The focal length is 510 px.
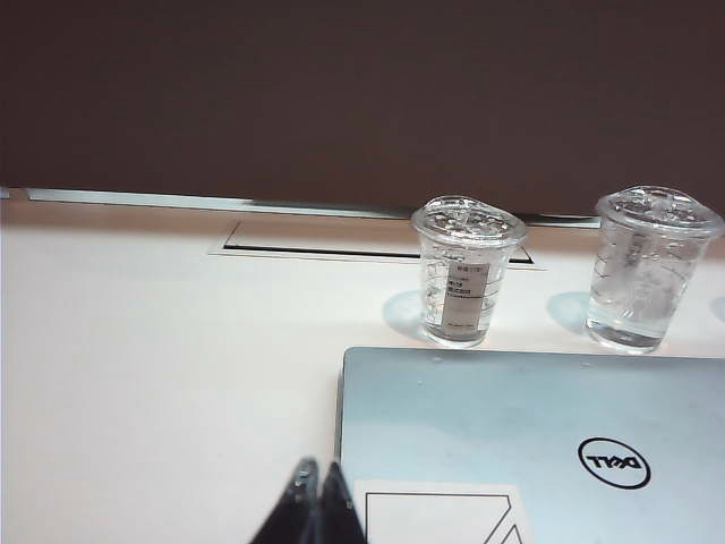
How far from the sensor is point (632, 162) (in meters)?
0.701

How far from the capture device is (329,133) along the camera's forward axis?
26.97 inches

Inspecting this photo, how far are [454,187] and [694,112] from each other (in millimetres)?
319

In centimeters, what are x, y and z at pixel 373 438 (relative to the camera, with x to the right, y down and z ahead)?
(0.1, 10.1, 31.6)

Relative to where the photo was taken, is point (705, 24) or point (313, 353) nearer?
point (313, 353)

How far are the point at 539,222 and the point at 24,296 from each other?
2.091ft

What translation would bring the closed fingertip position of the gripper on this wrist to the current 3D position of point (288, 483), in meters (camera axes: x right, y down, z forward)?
(-0.040, 0.086, 0.209)

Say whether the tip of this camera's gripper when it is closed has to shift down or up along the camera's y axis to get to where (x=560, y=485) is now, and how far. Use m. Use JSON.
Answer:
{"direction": "down", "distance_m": 0.082}

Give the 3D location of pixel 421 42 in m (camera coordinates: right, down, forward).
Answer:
(0.061, -0.282, 0.630)

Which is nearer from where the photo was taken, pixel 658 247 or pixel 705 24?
pixel 658 247

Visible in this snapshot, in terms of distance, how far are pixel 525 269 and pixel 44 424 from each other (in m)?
0.493

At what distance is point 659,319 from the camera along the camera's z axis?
0.442 m

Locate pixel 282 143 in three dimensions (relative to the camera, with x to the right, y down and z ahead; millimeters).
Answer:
(-120, -175, 692)

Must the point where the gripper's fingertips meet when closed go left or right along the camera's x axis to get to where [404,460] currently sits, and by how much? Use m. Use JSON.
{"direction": "right", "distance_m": 0.028}

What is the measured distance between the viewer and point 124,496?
0.291 m

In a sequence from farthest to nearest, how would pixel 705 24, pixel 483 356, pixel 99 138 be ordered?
pixel 99 138 → pixel 705 24 → pixel 483 356

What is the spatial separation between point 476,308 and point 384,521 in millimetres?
206

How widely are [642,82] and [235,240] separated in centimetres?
54.9

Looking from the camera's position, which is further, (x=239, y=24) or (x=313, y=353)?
(x=239, y=24)

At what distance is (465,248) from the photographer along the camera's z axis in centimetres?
39.4

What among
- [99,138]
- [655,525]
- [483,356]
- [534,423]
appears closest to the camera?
[655,525]

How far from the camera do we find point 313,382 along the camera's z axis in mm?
394

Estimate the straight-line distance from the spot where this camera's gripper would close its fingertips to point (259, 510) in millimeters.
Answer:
222

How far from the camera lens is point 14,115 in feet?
2.215

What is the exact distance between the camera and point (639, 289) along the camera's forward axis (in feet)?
1.409

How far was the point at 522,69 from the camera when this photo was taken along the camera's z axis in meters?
0.644

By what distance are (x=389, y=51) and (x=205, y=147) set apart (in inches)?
10.76
